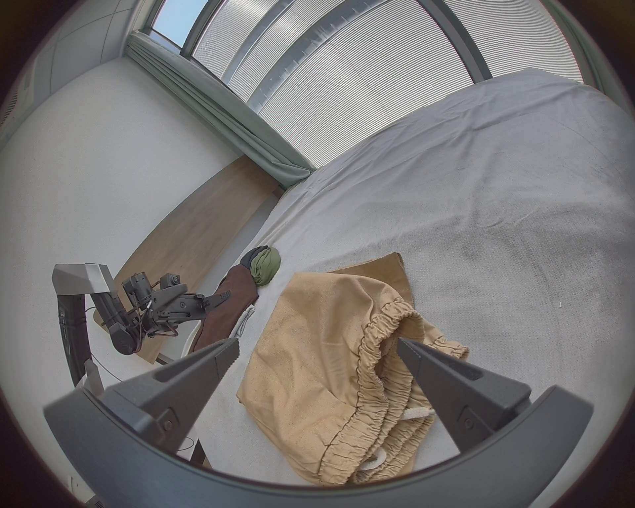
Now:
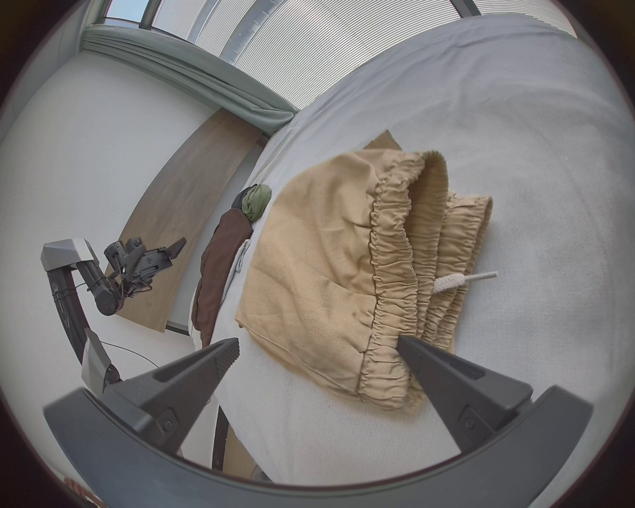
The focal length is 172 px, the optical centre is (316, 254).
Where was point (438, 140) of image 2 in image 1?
[443, 268]
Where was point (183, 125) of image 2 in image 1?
[206, 164]
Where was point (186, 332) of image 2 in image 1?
hidden
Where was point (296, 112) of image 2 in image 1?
[312, 170]
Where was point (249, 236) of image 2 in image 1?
[254, 302]
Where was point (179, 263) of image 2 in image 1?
hidden
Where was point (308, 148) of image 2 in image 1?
[320, 225]
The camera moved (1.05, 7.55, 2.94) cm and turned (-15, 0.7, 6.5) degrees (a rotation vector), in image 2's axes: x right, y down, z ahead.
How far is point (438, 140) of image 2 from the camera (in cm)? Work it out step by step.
Same point in image 1: (443, 268)
Lens distortion: too large to triangulate
Estimated depth ≈ 13.4 cm
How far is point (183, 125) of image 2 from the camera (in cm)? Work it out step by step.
Same point in image 1: (206, 164)
Lens distortion: too large to triangulate
Estimated depth ≈ 79.1 cm
